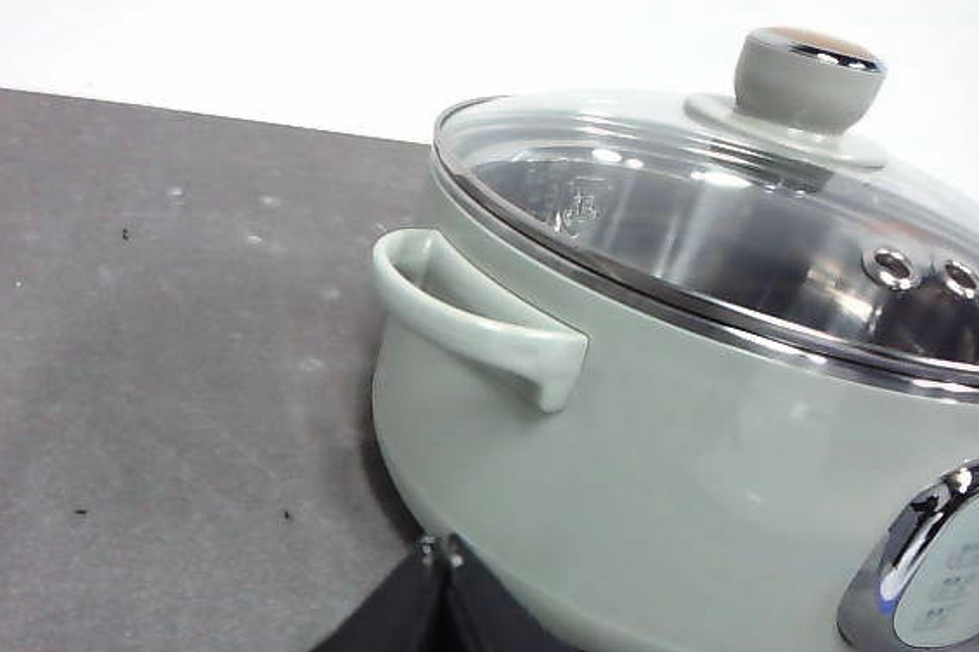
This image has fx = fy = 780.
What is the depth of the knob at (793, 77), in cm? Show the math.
Actual span ≈ 4.4 cm
Edges: (738, 62), (872, 99)
Apparent span = √((872 - 738)² + (99 - 62)²) = 139 px
Depth = focal length × actual span / apparent span = 780 × 4.4 / 139 = 24.7 cm
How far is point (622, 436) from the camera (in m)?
0.22
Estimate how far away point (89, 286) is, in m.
0.42
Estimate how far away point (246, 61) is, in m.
0.70
